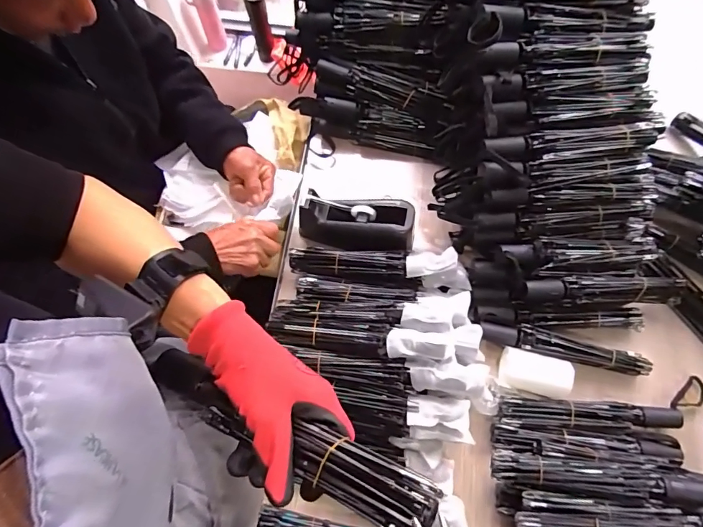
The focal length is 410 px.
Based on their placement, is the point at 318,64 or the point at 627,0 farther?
the point at 318,64

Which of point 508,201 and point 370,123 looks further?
point 370,123

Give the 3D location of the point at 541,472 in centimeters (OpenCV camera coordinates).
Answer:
(26.0, 28.4, 54.3)

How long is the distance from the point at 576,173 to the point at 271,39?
1179mm

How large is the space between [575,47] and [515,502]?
0.663m

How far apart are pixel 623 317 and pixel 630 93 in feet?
1.170

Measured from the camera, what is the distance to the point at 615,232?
2.162ft

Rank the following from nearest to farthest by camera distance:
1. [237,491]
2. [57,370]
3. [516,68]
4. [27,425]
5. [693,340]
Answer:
1. [27,425]
2. [57,370]
3. [237,491]
4. [516,68]
5. [693,340]

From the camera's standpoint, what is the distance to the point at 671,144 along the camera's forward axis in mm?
798

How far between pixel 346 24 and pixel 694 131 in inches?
28.26

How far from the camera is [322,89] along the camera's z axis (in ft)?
2.654

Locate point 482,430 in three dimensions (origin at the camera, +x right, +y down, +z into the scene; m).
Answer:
(0.209, 0.265, 0.639)

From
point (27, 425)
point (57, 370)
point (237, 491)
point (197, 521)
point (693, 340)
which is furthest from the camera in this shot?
point (693, 340)

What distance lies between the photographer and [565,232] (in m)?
0.655

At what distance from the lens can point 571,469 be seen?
0.538 m

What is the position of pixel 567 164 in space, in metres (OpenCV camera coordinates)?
(0.332, -0.152, 0.607)

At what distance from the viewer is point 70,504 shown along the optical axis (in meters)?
0.190

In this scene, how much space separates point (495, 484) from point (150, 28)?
36.29 inches

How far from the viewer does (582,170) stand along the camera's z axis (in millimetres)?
614

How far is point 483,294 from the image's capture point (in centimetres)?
68.1

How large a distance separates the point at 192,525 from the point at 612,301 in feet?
2.180

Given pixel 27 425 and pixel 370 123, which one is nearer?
pixel 27 425

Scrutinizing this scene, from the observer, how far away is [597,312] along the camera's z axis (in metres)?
0.659
